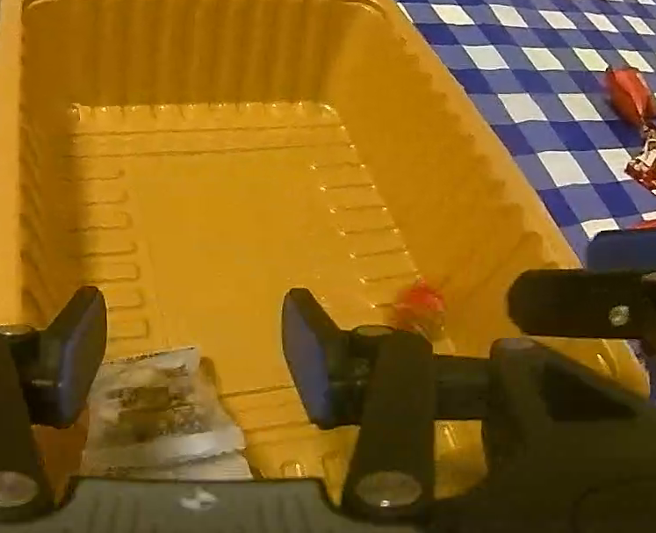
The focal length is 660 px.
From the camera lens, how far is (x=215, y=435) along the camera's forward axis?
0.177 meters

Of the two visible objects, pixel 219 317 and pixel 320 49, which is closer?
pixel 219 317

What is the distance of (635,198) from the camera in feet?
1.240

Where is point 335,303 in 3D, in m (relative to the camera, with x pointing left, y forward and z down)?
(-0.003, 0.287, 0.016)

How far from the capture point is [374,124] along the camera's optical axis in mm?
343

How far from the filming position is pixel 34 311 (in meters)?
0.184

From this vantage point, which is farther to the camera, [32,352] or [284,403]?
[284,403]

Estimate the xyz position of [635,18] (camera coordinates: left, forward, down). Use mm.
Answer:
(-304, 546, -215)

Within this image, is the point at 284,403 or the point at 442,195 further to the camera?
the point at 442,195

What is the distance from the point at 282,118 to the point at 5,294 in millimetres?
213

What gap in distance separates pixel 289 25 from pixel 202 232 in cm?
12.7

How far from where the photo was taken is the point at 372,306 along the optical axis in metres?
0.291

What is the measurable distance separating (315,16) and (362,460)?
12.12 inches

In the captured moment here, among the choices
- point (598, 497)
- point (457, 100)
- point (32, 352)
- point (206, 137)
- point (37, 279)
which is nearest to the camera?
point (598, 497)

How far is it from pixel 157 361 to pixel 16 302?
0.200 feet

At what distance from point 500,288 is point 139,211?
0.536 ft

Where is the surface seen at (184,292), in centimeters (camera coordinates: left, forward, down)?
(5.9, 27.1, 1.2)

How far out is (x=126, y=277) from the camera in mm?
266

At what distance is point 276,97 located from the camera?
35.9 centimetres

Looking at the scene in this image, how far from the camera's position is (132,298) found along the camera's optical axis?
262 mm

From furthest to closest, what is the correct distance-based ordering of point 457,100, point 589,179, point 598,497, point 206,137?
point 589,179 → point 206,137 → point 457,100 → point 598,497

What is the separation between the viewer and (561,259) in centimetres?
24.8

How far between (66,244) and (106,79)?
0.111 m
